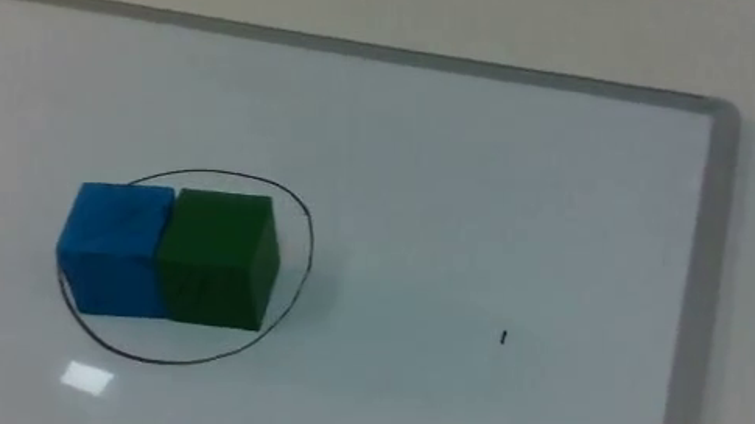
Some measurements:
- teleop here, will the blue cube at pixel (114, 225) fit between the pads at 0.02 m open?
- nope
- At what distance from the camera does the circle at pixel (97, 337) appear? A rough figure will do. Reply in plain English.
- The z-distance from the camera to the circle at pixel (97, 337) is 0.49 m.
